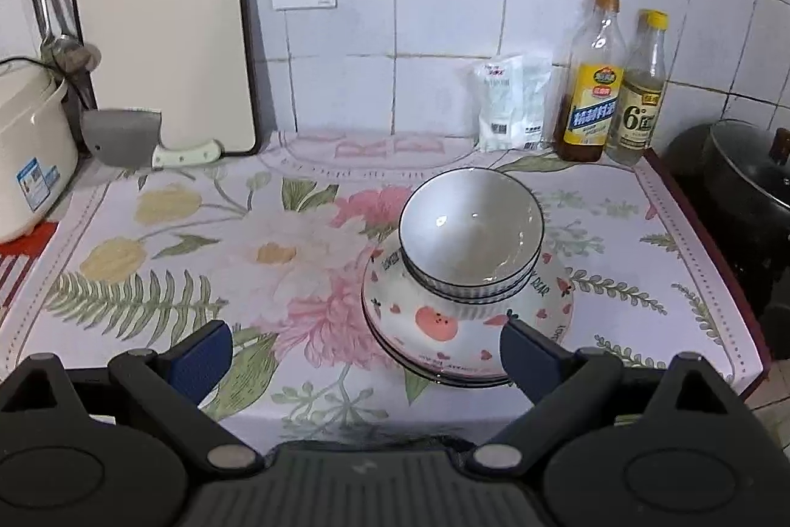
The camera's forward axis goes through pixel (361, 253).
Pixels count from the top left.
Using a camera-centered coordinate system with x right, y down, z forward, where is the white plastic packet, in inches?
[8.4, -7.6, 23.4]
